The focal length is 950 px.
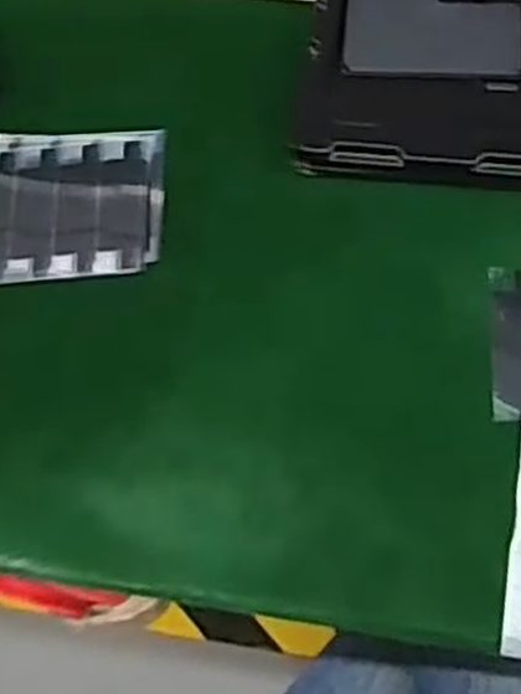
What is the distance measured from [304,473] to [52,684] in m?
0.908

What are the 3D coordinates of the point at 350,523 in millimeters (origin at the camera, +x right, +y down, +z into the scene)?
(40, 73, 422)

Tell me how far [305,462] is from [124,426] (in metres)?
0.085

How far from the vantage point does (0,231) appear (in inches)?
19.05

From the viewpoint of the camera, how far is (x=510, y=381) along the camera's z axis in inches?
16.90

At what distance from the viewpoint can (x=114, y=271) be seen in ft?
1.538

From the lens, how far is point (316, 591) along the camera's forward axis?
1.380 feet

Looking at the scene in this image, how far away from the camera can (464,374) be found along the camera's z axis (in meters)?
0.429

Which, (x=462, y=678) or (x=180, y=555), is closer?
(x=180, y=555)

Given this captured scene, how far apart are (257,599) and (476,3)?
1.008 ft

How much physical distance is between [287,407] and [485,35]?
0.213 m

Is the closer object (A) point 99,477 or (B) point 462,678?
(A) point 99,477

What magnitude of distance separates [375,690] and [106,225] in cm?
32.6

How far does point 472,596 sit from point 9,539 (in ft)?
0.655

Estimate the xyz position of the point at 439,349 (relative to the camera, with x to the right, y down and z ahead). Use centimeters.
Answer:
(8.2, 0.1, 43.1)

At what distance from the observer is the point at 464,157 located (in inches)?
17.39

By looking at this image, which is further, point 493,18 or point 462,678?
point 462,678

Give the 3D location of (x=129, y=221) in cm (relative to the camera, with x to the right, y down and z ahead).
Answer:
(-6.4, -6.3, 47.5)

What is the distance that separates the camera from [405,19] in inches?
18.67

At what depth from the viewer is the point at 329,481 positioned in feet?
1.398

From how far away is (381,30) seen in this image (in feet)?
1.551
